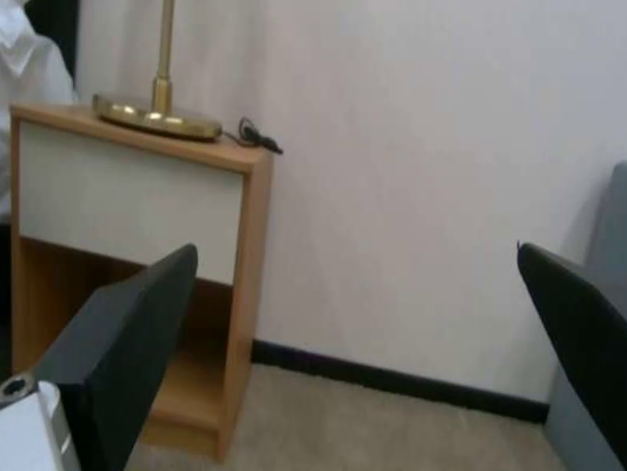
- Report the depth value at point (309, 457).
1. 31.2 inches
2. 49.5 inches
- 1. 31.2 inches
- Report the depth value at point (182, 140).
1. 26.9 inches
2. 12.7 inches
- 1. 26.9 inches
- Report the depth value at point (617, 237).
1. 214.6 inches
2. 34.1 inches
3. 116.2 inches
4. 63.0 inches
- 2. 34.1 inches
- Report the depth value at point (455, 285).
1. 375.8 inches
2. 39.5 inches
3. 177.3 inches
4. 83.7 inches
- 2. 39.5 inches
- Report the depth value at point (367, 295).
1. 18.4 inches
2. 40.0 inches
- 2. 40.0 inches
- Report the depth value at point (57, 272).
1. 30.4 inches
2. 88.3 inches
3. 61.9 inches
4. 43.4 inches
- 1. 30.4 inches
